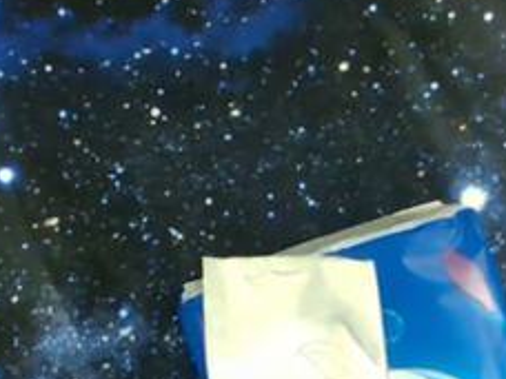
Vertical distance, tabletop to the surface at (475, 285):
4.5 centimeters
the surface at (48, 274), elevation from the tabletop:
0.0 centimeters
